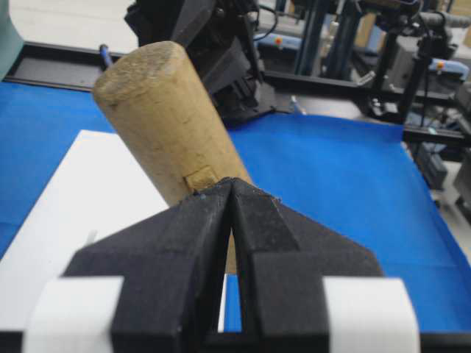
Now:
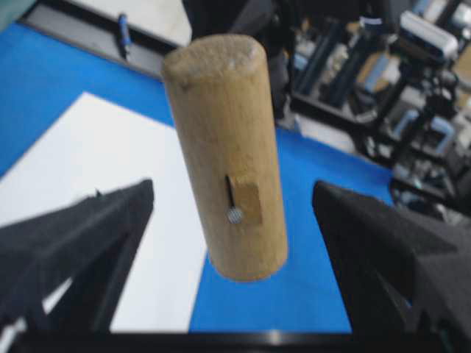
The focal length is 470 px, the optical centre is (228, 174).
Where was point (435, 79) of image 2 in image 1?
[415, 23]
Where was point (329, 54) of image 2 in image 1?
[321, 27]
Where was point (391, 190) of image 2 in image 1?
[408, 145]
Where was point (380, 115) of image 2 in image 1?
[379, 73]
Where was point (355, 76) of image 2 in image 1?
[353, 40]
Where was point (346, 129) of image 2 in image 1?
[347, 96]
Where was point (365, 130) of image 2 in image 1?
[367, 92]
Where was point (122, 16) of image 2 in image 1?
[103, 47]
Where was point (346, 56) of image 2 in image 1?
[337, 24]
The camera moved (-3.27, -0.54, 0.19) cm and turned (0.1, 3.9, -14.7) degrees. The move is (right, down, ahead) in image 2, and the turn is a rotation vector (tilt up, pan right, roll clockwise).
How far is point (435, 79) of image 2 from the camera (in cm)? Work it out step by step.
Same point in image 1: (415, 23)
Lens distortion: small
Without the rotation = (415, 23) rotated by (-0.1, -3.9, 14.7) degrees = (410, 75)
Shift in x = 410 - 435 = -25 px
Pixels from centre = 410 - 228 = 182 px
Depth = (focal length * move right - pixels from centre * move ahead) / shift = (470 * (-3.27) - 182 * 0.19) / (-25) = (-1536.9 - 34.58) / (-25) = -1571.48 / (-25) = 62.9 cm
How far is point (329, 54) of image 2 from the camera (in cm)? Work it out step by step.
Same point in image 1: (321, 27)
Lens distortion: small
Without the rotation = (321, 27) rotated by (-0.1, -3.9, 14.7) degrees = (322, 54)
Shift in x = 322 - 329 = -7 px, too small to triangulate
Estimated depth ≈ 194.5 cm
